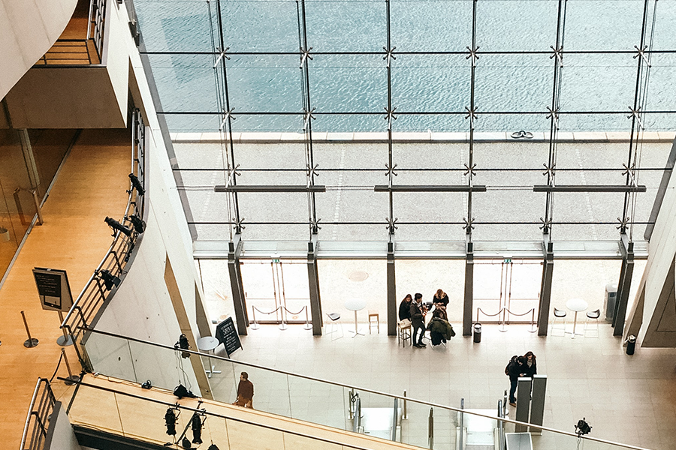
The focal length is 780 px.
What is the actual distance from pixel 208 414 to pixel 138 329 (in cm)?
311

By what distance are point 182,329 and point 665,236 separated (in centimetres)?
1061

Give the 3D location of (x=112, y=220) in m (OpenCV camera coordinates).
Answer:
(-3.44, -0.07, 11.95)

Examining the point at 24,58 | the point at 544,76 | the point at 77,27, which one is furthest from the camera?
the point at 544,76

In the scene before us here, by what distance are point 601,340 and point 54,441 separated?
43.2ft

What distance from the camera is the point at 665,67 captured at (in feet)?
54.0

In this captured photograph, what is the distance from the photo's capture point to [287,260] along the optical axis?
747 inches

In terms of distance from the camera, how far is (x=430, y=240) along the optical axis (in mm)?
18641

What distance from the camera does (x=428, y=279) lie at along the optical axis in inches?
749

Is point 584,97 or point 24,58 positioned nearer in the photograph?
point 24,58

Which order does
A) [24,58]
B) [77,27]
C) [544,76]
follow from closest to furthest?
[24,58] → [77,27] → [544,76]

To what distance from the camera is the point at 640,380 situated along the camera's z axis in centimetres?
1712

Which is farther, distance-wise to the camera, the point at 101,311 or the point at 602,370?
the point at 602,370

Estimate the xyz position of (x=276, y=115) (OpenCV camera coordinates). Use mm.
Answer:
(-1363, -2451, 17469)

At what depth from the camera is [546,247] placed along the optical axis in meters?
18.2

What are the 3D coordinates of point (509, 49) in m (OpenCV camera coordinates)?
(3.62, -3.70, 16.56)

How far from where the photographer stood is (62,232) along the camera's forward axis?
13969 mm

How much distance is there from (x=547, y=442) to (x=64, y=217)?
925 centimetres

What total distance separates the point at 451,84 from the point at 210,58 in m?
5.28

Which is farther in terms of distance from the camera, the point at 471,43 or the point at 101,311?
the point at 471,43

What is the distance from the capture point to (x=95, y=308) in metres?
12.3

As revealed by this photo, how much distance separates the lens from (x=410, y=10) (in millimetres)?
16594

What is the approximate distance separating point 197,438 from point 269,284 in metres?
8.95
